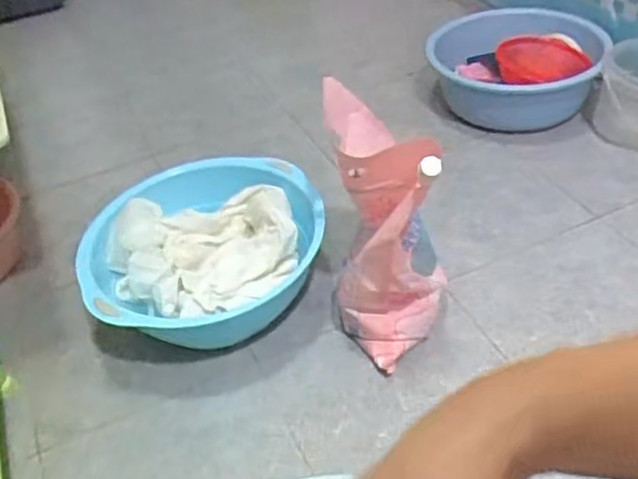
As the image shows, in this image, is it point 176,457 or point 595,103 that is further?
point 595,103

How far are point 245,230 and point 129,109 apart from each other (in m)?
0.85

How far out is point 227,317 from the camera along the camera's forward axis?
880 mm

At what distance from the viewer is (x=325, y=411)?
87.0 centimetres

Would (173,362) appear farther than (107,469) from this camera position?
Yes

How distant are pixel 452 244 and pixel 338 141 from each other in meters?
0.30

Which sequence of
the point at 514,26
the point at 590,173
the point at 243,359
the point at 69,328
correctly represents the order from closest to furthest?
the point at 243,359, the point at 69,328, the point at 590,173, the point at 514,26

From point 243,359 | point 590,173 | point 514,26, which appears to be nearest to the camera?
point 243,359

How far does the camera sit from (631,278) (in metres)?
0.98

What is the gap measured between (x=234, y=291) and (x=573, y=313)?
0.47 metres

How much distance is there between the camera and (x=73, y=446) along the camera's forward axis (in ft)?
2.86

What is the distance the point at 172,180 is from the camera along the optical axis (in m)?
1.09

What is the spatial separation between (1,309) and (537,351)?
84.1cm

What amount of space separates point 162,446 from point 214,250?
11.69 inches

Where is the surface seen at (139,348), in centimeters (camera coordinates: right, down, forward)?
(-26.3, 15.9, 97.7)

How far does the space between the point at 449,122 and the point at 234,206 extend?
21.42 inches

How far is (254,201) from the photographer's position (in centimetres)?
105.9

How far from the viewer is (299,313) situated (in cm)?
100.8

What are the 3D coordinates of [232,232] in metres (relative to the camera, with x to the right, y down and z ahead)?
(-0.135, -0.011, 1.046)

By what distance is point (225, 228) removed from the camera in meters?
1.05

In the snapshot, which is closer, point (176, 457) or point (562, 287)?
point (176, 457)

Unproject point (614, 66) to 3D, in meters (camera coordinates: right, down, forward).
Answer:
(0.547, -0.320, 1.239)

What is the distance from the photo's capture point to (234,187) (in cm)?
108.9
